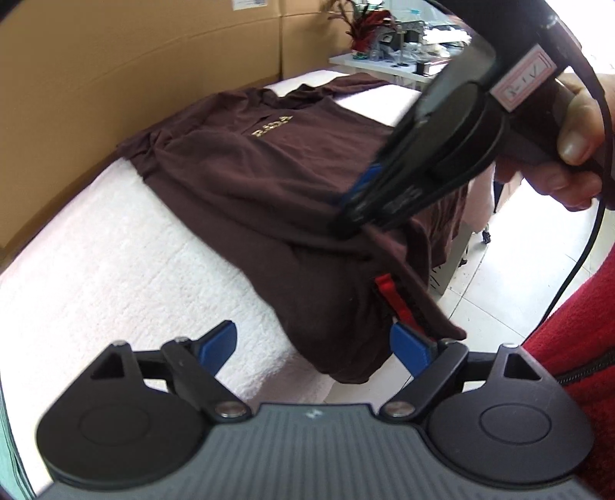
depth order the white side table at pixel 368,63 vs the cardboard wall at pixel 115,58 - farther = The white side table
the white towel-covered table at pixel 115,262 depth from viewpoint = 232 mm
the dark brown shirt at pixel 238,185 distance from viewpoint = 251 mm
Euclidean pixel 459,31–the white side table at pixel 368,63 = 426 mm
